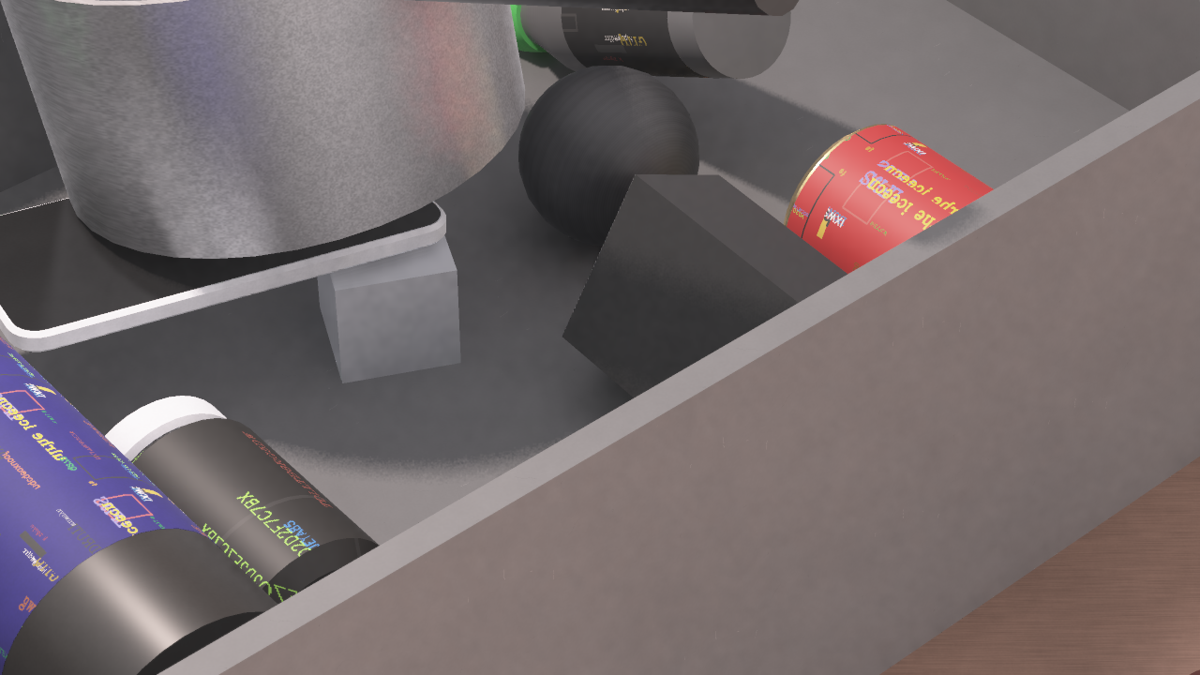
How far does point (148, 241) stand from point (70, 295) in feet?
0.103

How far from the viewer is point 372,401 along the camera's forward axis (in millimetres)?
984

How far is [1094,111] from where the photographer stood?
1.112 m

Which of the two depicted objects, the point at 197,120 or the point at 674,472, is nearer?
the point at 674,472

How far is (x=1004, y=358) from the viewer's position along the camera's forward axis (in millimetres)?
840

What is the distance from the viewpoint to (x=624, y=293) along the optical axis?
95.2 centimetres

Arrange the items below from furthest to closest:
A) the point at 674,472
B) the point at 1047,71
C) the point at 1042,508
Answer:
the point at 1047,71
the point at 1042,508
the point at 674,472

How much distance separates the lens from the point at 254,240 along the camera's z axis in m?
0.922

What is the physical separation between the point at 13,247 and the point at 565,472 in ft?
1.024

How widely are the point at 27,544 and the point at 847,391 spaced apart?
229mm

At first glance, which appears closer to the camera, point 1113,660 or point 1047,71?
point 1113,660

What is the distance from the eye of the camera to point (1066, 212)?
82.0 centimetres

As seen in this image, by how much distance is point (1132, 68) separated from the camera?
110.0 cm

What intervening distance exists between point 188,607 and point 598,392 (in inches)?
10.93

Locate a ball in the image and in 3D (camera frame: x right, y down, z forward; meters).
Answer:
[601, 145], at (0.001, -0.068, 1.002)

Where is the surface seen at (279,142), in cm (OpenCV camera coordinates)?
(-10.3, -6.2, 90.2)

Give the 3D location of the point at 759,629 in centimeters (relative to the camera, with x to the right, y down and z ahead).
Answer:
(4.7, 8.6, 82.6)

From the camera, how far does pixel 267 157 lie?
90.4 centimetres
